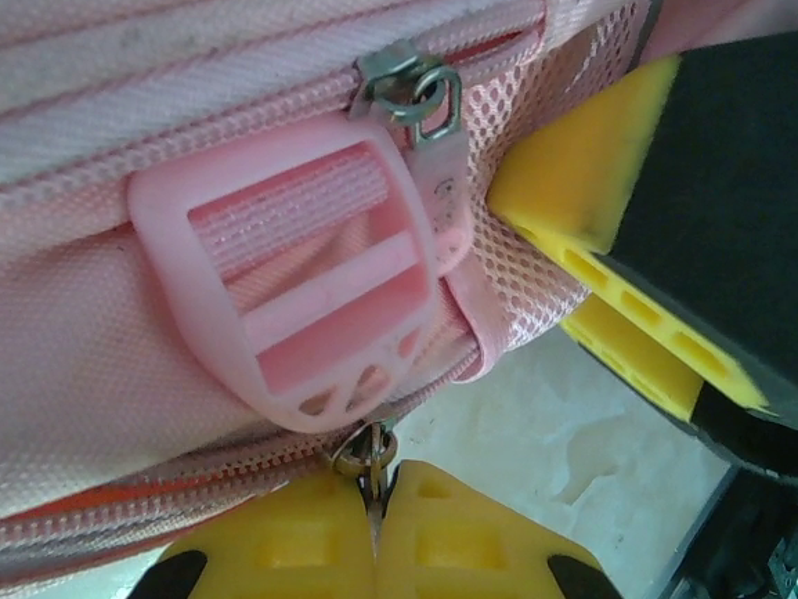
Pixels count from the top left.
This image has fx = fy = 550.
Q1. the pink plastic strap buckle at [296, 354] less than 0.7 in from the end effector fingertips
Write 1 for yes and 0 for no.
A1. 0

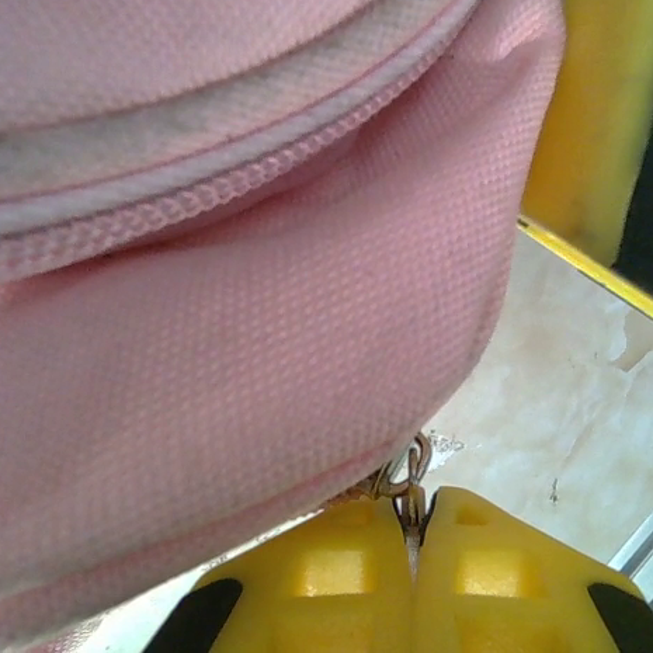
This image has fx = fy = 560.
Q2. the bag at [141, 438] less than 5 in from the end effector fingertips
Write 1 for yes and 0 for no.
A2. 1

